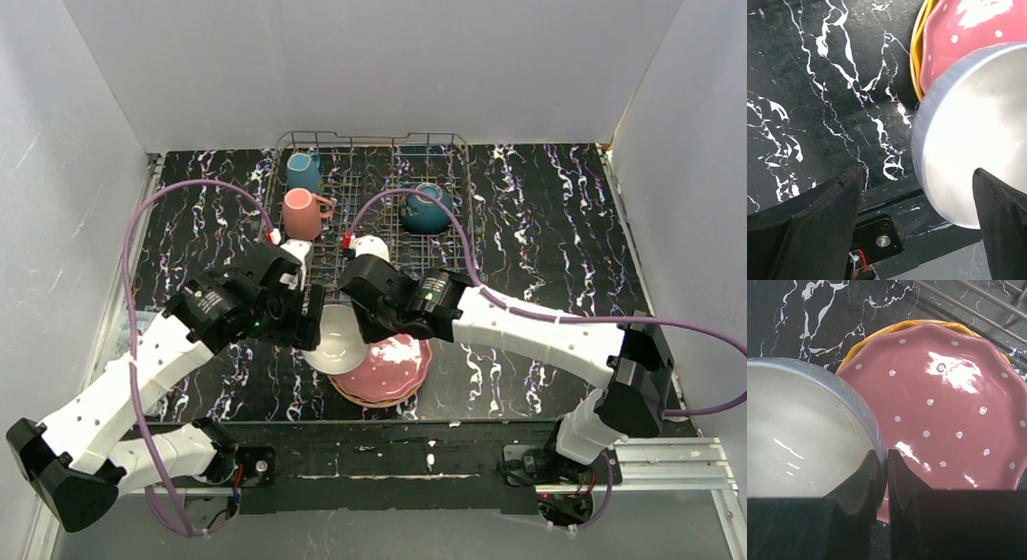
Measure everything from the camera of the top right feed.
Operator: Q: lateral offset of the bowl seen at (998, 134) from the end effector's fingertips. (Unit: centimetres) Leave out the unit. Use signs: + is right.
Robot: +6.1
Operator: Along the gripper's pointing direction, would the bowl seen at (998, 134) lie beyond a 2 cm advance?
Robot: yep
